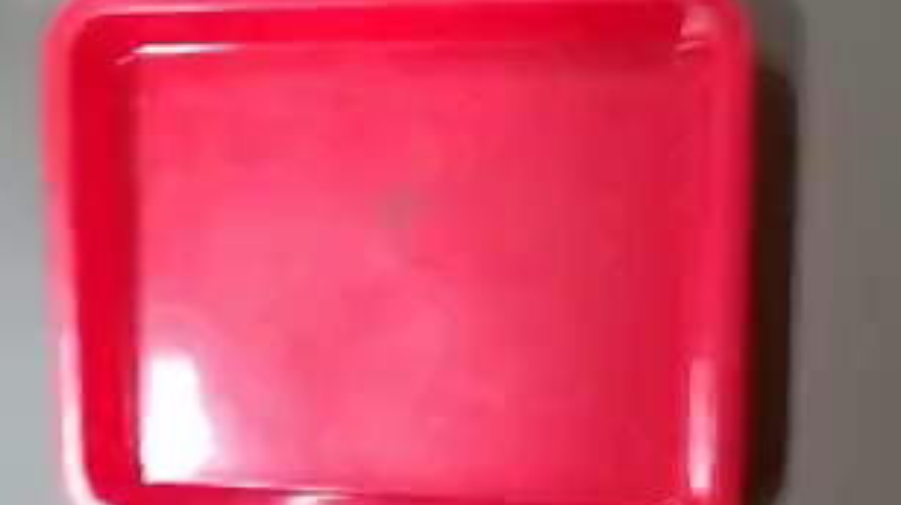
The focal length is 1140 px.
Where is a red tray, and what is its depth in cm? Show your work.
Location: (409, 253)
Edges: (54, 265), (790, 265)
Apparent size = 790 − 54 = 736 px
Real size ≈ 35.3 cm
Depth = focal length × real size / apparent size = 1140 × 35.3 / 736 = 54.7 cm
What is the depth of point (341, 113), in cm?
54.4
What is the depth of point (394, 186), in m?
0.545
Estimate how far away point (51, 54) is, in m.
0.533
